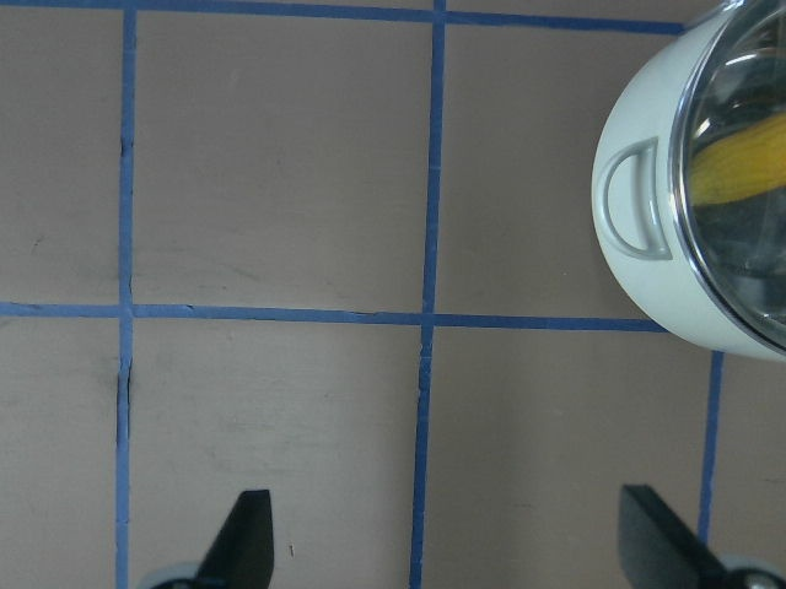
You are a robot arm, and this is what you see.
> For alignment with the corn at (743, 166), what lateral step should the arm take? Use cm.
right 21.3 centimeters
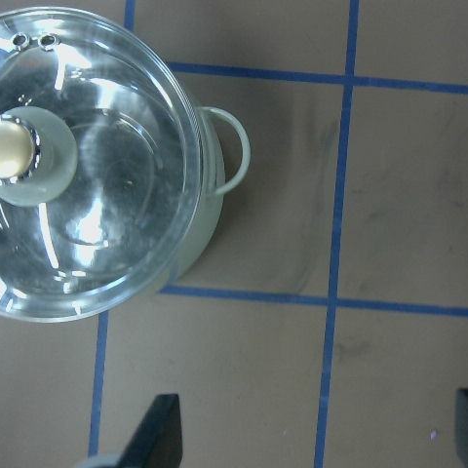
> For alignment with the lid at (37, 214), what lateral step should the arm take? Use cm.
left 23.7 centimeters
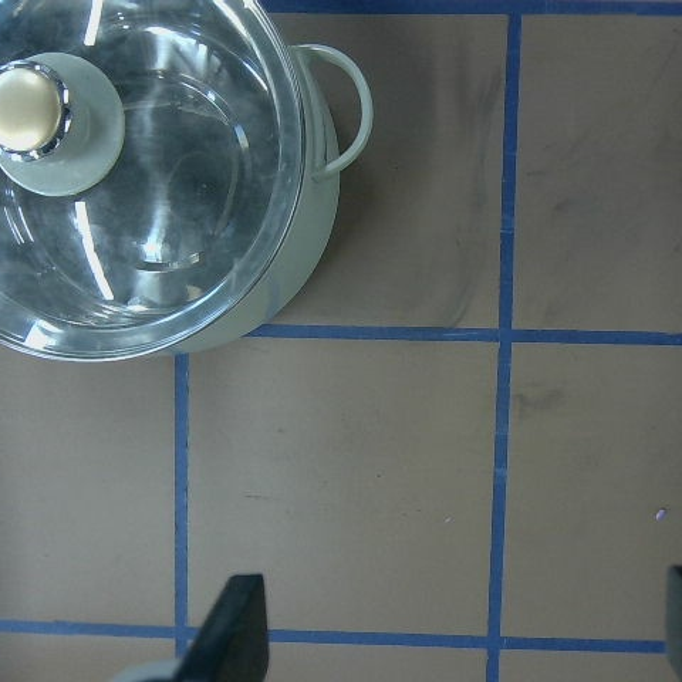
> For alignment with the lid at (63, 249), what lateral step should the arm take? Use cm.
left 22.7 centimeters
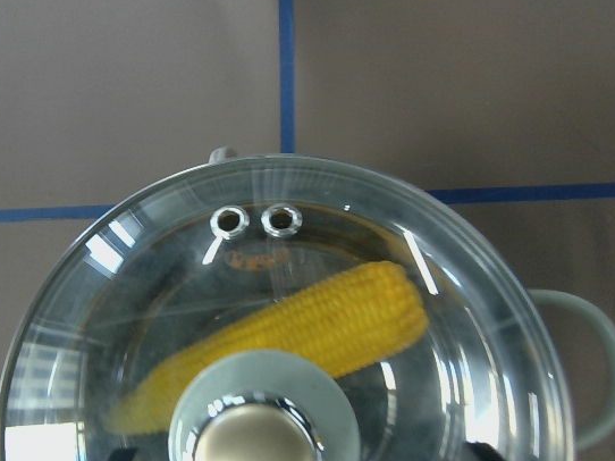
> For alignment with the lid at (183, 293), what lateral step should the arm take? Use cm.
left 5.5 centimeters
